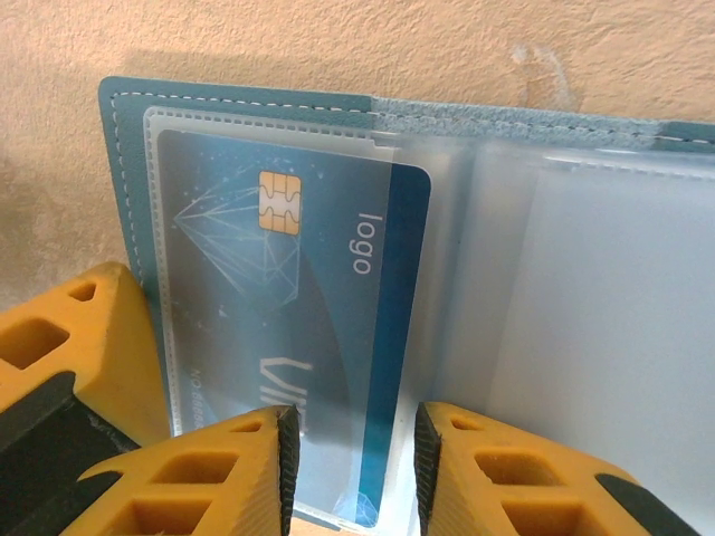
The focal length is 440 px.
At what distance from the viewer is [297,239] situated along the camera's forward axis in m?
0.08

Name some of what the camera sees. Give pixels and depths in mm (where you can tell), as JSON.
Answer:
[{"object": "blue card", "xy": [302, 335], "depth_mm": 89}, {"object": "open card holder", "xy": [123, 168], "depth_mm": 93}, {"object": "clear sleeve", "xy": [581, 335]}]

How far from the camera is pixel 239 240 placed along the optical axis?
86 mm

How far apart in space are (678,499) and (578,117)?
71 mm

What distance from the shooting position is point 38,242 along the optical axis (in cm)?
12.0

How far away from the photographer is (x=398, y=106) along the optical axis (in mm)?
75

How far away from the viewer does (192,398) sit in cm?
10.7

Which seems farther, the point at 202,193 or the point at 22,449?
the point at 202,193

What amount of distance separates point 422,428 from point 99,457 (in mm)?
58

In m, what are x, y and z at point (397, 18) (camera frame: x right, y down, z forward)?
(0.007, -0.042, 0.074)

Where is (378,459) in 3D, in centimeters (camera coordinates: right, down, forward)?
(0.5, 4.2, 9.5)

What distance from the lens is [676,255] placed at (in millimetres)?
66

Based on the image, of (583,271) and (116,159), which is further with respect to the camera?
(116,159)

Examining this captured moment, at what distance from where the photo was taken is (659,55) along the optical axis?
6.4 centimetres

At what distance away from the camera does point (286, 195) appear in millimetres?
80

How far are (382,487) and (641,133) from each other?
85 mm

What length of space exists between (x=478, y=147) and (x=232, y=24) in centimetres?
5.3
